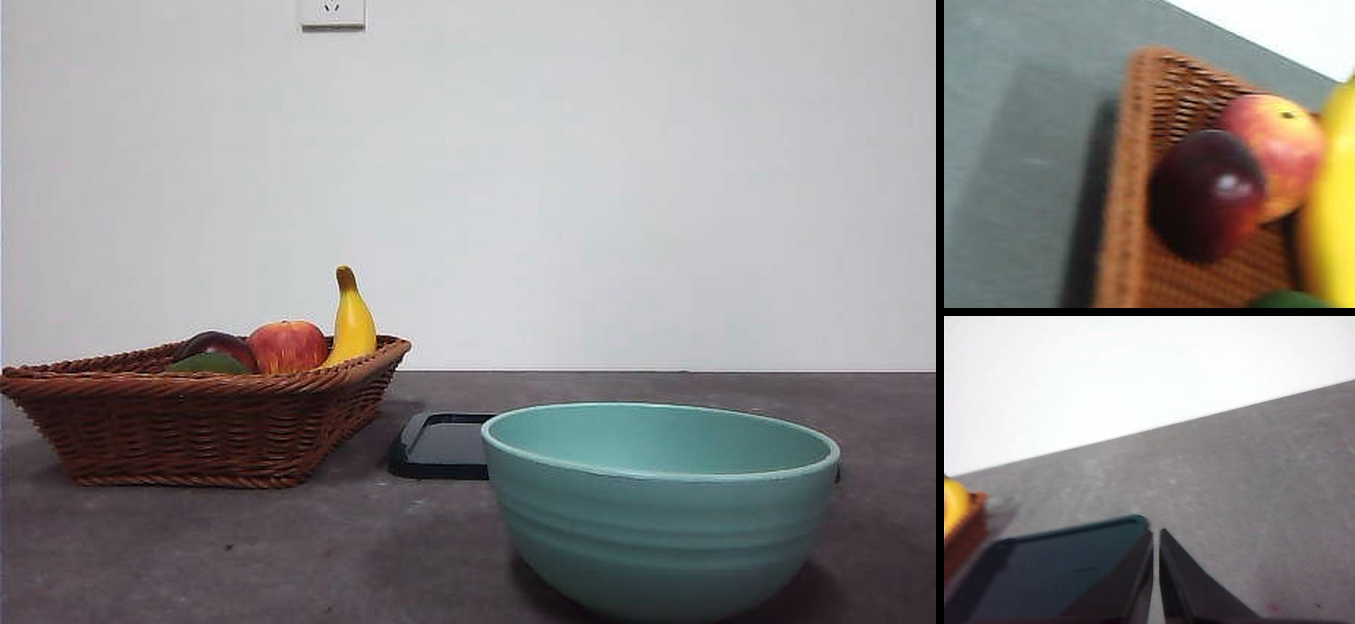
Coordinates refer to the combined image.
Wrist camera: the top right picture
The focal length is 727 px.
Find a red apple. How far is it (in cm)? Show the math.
Pixel: (1277, 145)
Edges: (1257, 95), (1303, 201)
Size in the image = sqrt((1303 - 1257)^2 + (201 - 95)^2) = 116 px
Real size: about 6.7 cm
Distance = focal length * real size / size in the image = 727 * 6.7 / 116 = 42.0 cm
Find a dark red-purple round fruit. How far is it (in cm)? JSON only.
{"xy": [1207, 195], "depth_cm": 35.9}
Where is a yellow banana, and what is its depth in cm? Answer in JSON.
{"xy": [1344, 225], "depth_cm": 40.2}
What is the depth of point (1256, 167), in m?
0.371
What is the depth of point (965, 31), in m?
0.499
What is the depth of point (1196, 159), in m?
0.365
